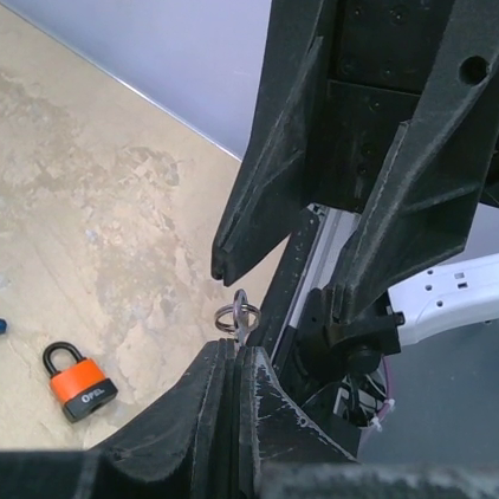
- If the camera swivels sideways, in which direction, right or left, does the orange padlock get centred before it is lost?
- Left
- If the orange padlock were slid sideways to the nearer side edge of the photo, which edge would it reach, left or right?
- Left
